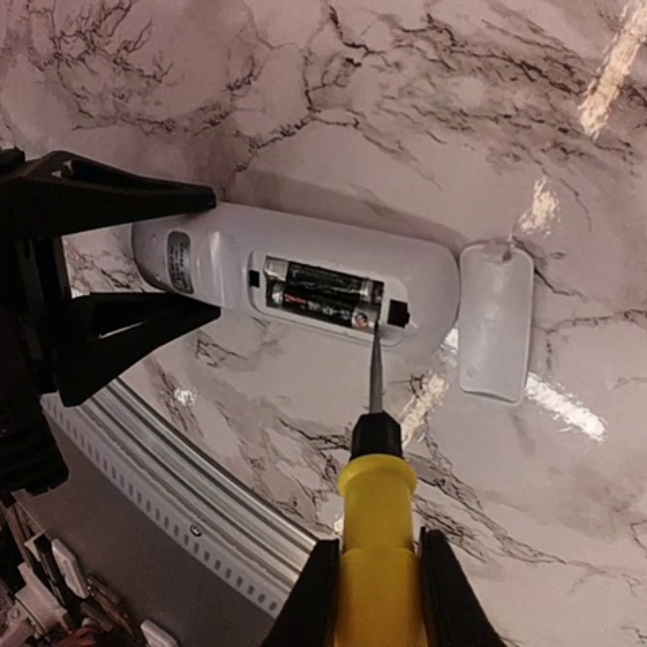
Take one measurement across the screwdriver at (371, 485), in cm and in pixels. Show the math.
True span: about 1.7 cm
Opposite edges: (340, 485), (414, 485)
Span in pixels = 414 - 340 = 74 px
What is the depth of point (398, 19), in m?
0.143
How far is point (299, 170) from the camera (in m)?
0.180
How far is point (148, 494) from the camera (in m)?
0.324
